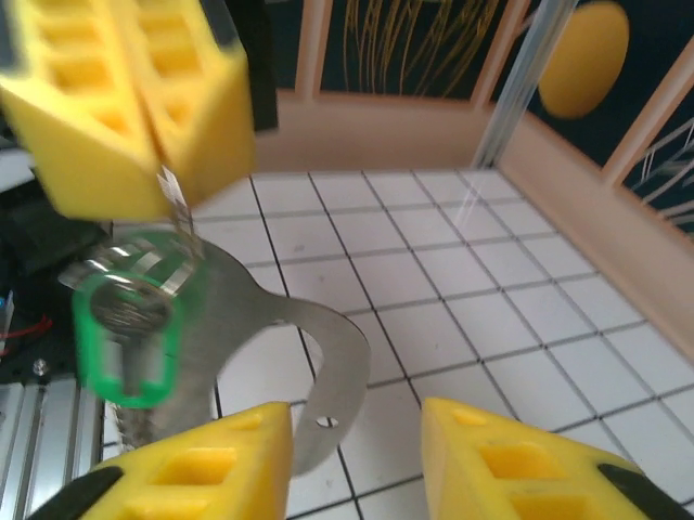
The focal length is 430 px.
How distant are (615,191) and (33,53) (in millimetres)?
785

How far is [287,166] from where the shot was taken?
0.779 meters

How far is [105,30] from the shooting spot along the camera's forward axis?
9.3 cm

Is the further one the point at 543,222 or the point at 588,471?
the point at 543,222

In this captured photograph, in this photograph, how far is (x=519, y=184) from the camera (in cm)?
87.7

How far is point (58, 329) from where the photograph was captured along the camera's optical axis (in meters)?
0.423

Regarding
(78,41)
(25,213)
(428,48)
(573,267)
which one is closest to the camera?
(78,41)

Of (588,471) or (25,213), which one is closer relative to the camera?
(588,471)

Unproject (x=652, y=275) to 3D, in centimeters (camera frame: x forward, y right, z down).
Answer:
(64.3, 46.3, 1.7)

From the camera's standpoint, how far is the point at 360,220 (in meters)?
0.667

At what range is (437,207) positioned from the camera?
2.407 ft

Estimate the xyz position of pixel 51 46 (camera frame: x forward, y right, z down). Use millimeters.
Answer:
(91, -63, -47)

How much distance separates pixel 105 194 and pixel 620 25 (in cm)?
82.0

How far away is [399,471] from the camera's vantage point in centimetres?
39.6

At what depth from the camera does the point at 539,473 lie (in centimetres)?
6.9

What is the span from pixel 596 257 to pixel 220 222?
61.0 cm

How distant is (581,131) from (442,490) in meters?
0.812
